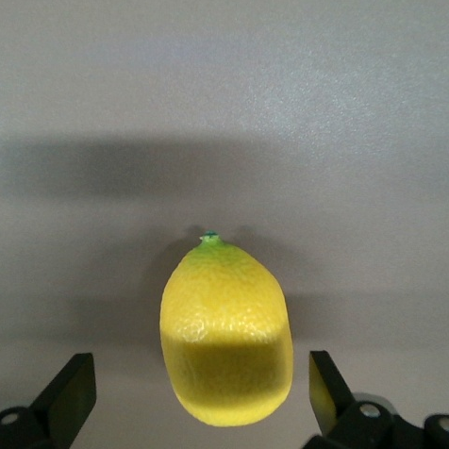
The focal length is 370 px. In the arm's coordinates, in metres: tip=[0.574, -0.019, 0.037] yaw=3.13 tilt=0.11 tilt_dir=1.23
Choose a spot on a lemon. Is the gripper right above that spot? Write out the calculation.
Lemon: at (223, 332)
Going straight down, the gripper lands at: (202, 356)
Offset right in the image ≈ 0.011 m
Offset up in the image ≈ 0.020 m
Image right, in the arm's axes = (cos(yaw), sin(yaw)) = (cos(3.13), sin(3.13)) = (-1.000, 0.012)
Image up, in the arm's axes = (-sin(yaw), cos(yaw)) = (-0.012, -1.000)
Move = offset right × image right + offset up × image up = 0.011 × (-1.000, 0.012) + 0.020 × (-0.012, -1.000) = (-0.011, -0.020) m
Goal = tip + move = (0.574, -0.019) + (-0.011, -0.020) = (0.563, -0.039) m
Distance to move = √((-0.011)² + (-0.020)²) = 0.023 m
Lined up (within 0.02 m)? 0.023 ≥ 0.02, so no
